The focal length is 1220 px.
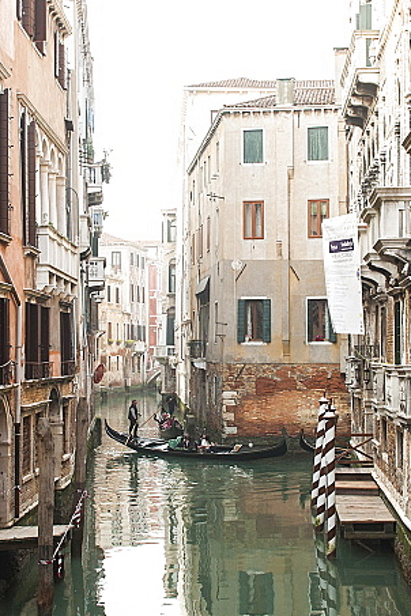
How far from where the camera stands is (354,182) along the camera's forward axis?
90.6 ft

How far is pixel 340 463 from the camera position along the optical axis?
22.3 meters

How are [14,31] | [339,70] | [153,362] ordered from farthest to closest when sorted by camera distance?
[153,362] > [339,70] > [14,31]

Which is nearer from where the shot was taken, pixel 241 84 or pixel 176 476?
pixel 176 476

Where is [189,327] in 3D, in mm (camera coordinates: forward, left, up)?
(43286, 552, -674)

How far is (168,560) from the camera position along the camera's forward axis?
16358mm

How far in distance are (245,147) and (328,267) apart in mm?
14367

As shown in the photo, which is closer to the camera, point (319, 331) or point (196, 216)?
point (319, 331)

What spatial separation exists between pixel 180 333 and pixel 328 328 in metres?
19.1

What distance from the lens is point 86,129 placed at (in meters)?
29.6

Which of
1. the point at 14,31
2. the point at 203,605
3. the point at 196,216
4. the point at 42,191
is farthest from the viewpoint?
the point at 196,216

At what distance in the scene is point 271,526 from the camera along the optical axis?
750 inches

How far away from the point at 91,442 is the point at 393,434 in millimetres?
14630

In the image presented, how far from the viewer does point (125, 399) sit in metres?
61.8

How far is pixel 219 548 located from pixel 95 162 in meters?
16.7

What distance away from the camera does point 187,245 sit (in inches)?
1810

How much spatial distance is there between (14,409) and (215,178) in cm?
1932

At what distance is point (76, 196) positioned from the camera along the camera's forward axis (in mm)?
24030

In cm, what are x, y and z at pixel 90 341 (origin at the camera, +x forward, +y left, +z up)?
(3045, 286, -85)

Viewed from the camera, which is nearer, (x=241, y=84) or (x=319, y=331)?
(x=319, y=331)

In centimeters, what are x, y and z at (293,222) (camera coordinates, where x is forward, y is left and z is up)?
(3233, -232, 226)

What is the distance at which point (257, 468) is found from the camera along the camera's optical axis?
2682 cm

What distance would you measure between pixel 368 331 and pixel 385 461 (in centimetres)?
603
